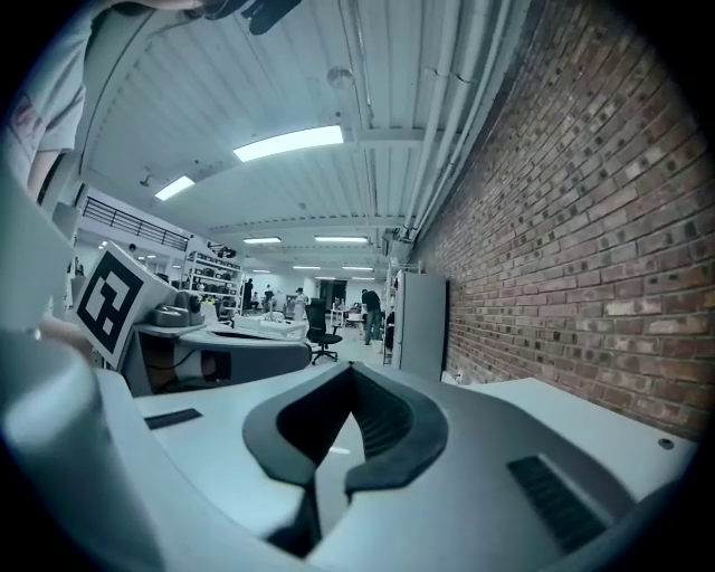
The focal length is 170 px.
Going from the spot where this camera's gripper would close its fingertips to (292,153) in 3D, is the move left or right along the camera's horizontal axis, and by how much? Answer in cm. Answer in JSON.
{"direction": "left", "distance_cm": 80.0}

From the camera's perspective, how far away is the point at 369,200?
9.208 ft

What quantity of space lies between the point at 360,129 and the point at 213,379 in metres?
2.174

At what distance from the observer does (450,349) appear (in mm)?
1678

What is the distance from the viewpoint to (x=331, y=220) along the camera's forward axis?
3527mm

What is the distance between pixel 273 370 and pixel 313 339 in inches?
117.99

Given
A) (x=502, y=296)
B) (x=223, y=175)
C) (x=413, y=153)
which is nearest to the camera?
(x=502, y=296)

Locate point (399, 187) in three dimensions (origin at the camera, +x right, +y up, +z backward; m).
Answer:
(0.721, 1.481, -2.422)

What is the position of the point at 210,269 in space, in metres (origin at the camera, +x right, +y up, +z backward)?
(-3.836, 0.301, -3.751)

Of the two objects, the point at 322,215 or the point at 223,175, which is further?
the point at 322,215

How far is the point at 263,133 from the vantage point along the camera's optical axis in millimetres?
1464

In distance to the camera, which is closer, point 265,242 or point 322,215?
point 322,215

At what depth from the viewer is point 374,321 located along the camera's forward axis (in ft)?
12.881

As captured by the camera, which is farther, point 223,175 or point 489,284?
point 223,175

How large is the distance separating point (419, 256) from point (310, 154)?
283.9cm

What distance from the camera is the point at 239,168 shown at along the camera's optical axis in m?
1.739

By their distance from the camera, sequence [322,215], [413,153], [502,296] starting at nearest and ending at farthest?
1. [502,296]
2. [413,153]
3. [322,215]

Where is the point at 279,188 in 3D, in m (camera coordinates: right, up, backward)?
(-1.266, 1.596, -2.566)

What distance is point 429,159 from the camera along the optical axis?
1.464 metres

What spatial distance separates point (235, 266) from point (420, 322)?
4756mm

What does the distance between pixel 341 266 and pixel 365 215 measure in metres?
1.692

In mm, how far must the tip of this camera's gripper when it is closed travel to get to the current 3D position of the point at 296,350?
45

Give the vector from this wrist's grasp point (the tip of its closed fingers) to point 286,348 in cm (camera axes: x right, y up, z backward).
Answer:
(-4.6, 0.0, -1.6)

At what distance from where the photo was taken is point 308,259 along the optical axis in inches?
183.00

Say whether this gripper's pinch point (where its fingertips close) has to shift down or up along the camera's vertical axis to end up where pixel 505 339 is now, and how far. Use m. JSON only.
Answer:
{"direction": "down", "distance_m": 0.323}

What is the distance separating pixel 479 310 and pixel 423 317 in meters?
0.705

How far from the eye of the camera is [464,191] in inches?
56.89
